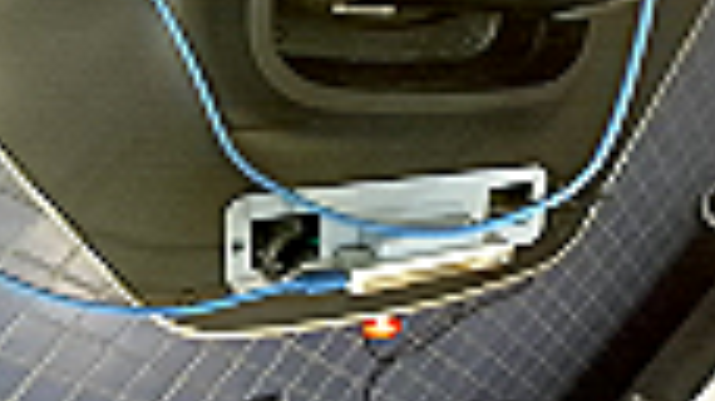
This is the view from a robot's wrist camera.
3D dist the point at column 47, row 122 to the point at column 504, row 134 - 24.8 cm
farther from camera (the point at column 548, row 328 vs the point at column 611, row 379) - the point at column 611, row 379
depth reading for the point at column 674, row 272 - 118.8 cm
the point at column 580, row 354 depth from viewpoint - 112.0 cm
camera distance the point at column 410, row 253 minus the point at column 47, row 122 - 7.3 cm
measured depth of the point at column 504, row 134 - 34.6 cm
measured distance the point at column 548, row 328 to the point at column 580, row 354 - 14.5 cm
